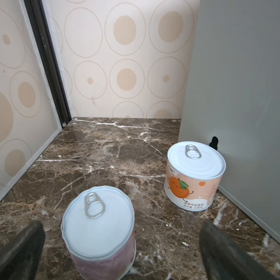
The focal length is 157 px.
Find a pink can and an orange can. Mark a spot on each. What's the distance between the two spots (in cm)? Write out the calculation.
Pink can: pixel (99, 227), depth: about 15.5 cm
Orange can: pixel (195, 174), depth: about 20.0 cm
Offset in the image plane: about 12.2 cm
Depth offset = 20.0 - 15.5 = 4.5 cm
Straight-line distance = sqrt(offset in the image plane^2 + depth offset^2) = sqrt(12.2^2 + 4.5^2) = 13.0 cm
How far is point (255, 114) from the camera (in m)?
0.17
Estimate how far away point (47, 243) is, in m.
0.20
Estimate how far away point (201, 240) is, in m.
0.09
